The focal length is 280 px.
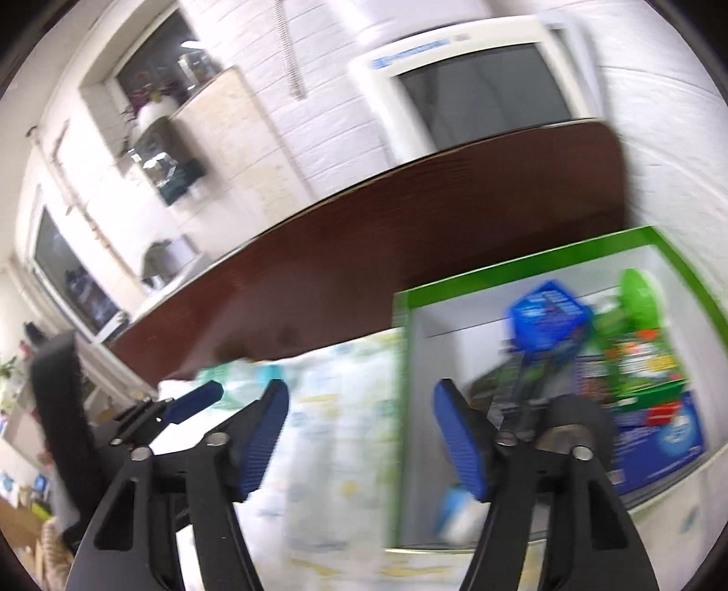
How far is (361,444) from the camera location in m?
0.230

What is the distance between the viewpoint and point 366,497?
19.1cm

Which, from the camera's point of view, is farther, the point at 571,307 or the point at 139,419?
the point at 571,307

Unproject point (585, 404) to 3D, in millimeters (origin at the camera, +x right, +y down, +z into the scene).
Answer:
(128, 54, 117)

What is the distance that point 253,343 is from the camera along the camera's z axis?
0.322 m

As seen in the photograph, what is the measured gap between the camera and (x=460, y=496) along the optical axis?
13.5 cm

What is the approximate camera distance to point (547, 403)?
13.7cm

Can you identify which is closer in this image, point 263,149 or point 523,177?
point 523,177

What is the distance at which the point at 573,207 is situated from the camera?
178 millimetres

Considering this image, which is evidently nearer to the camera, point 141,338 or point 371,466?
point 371,466

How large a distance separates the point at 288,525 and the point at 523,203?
1.123 ft

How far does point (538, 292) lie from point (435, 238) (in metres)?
0.094

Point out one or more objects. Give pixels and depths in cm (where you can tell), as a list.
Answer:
- green round-capped bottle (639, 298)
- blue cube-shaped carton (548, 314): 17.0 cm

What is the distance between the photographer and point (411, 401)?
0.193 m

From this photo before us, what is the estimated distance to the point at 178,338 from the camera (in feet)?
1.113

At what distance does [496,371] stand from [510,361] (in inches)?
0.56

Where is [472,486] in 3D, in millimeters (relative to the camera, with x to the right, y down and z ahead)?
(32, 51, 65)

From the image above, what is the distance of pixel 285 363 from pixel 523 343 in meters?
0.260
